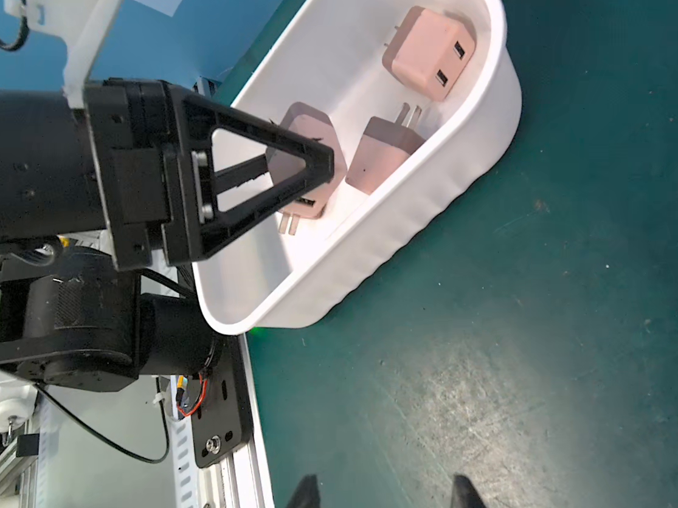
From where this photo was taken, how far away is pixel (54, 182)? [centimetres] 17.1 centimetres
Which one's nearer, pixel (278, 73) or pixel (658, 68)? Pixel (658, 68)
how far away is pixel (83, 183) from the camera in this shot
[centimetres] 17.3 centimetres
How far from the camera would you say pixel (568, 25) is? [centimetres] 22.3 centimetres
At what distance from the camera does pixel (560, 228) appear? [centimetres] 20.0 centimetres
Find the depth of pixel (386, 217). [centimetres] 21.6 centimetres
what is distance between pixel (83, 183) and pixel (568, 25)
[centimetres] 25.2 centimetres
